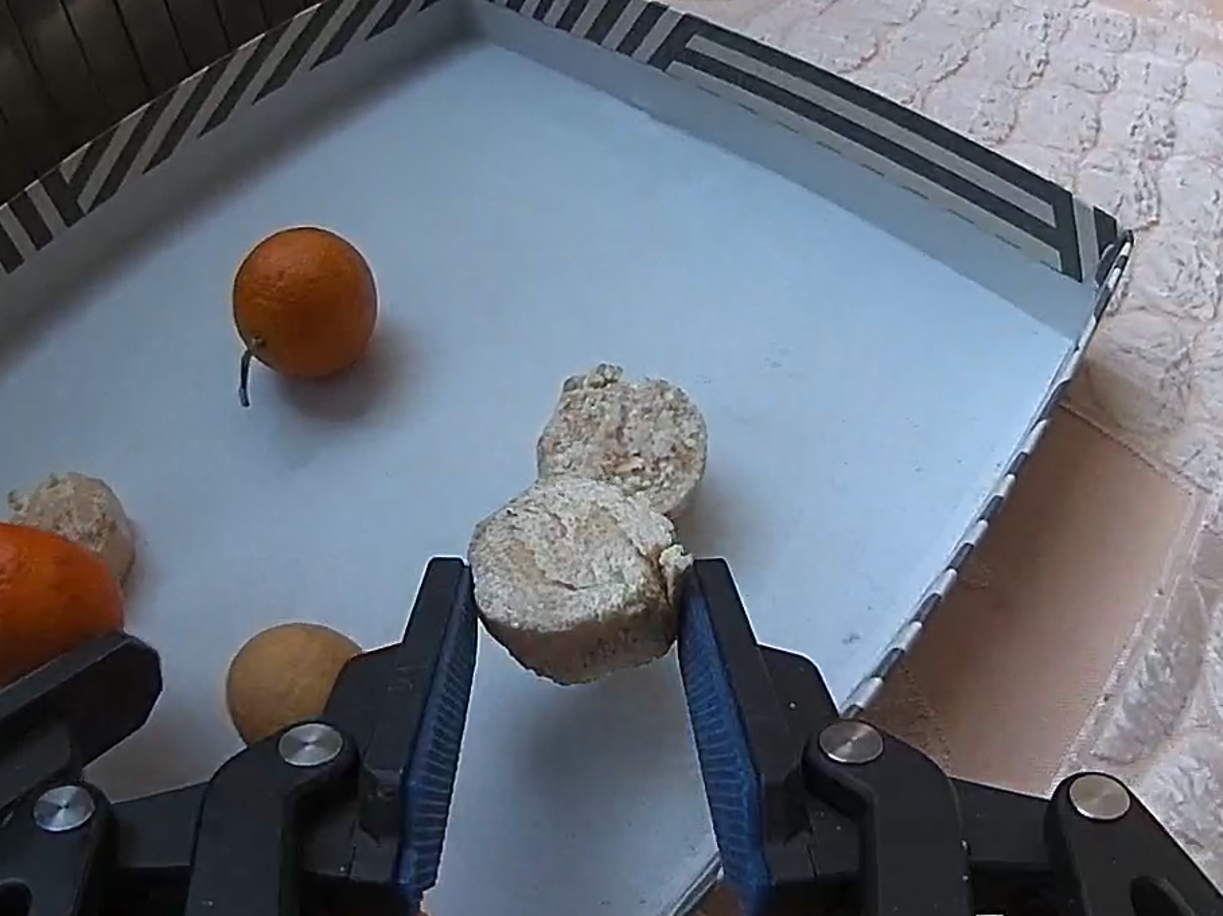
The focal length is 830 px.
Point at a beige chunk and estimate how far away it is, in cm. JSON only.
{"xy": [626, 432], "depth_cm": 14.4}
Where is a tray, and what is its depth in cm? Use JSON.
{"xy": [567, 171], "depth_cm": 21.9}
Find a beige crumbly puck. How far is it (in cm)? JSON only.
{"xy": [73, 505], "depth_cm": 14.8}
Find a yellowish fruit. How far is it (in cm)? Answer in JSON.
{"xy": [283, 675], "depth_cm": 11.8}
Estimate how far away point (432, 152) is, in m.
0.23
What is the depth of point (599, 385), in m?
0.15
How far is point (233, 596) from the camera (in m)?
0.15
